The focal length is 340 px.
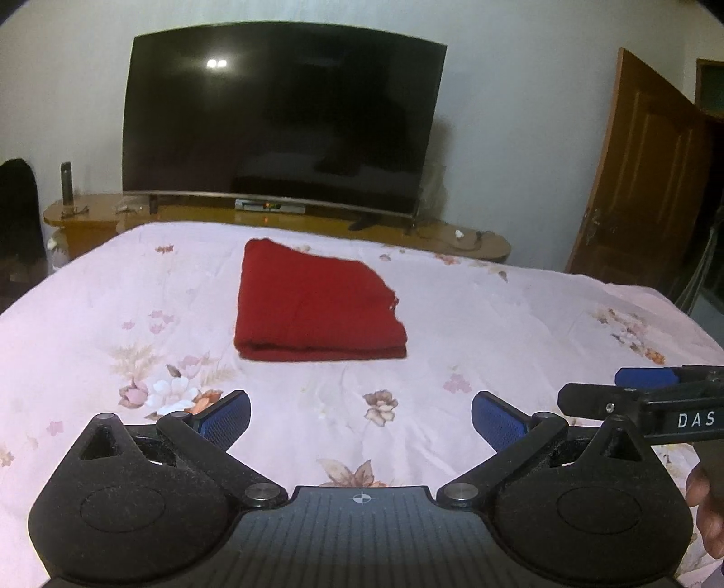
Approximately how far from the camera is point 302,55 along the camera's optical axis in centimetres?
88.4

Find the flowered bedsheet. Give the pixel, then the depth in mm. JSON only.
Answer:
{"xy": [498, 326], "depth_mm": 582}

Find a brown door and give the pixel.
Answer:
[643,181]

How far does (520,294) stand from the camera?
2.403ft

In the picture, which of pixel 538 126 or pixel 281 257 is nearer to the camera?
pixel 281 257

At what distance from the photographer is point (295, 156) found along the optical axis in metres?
1.084

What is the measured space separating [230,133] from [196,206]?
0.332m

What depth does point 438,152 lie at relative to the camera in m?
1.325

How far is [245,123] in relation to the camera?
3.284 feet

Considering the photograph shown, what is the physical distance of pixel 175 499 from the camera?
0.052 metres

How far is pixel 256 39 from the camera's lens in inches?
32.77

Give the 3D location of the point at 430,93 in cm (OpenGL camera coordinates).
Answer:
(23.2, 74.6, -97.6)

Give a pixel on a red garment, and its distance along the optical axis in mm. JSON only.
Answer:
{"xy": [312, 308], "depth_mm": 463}

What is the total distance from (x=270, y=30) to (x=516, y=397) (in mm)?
1247

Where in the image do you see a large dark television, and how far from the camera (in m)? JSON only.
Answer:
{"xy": [281, 122], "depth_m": 1.012}

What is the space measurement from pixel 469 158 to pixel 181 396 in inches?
56.42

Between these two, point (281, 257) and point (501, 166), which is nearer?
point (281, 257)

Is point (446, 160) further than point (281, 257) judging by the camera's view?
Yes

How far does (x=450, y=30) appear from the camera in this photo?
1.022 meters

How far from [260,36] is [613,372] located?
1373 mm

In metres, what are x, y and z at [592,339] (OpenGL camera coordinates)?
(0.506, -0.061, -0.624)
